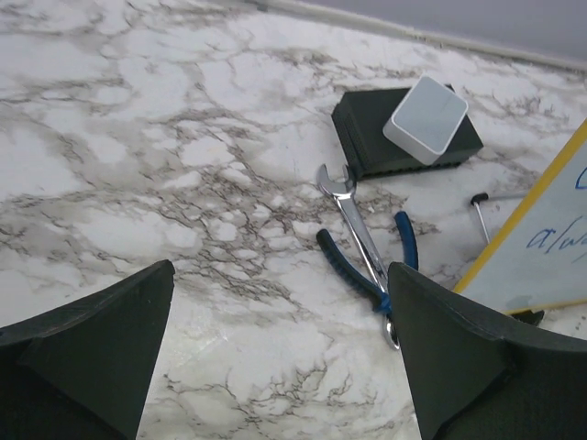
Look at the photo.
[INFO] the board @ [530, 268] forward distance from tips along the approach axis: 0.097 m
[INFO] the metal wrench @ [341, 192] forward distance from tips along the approach axis: 0.216 m
[INFO] the board @ [530, 268] offset left or right of the fingertips: right by 0.221 m
[INFO] the metal wrench @ [341, 192] lateral offset from the fingertips: right by 0.059 m
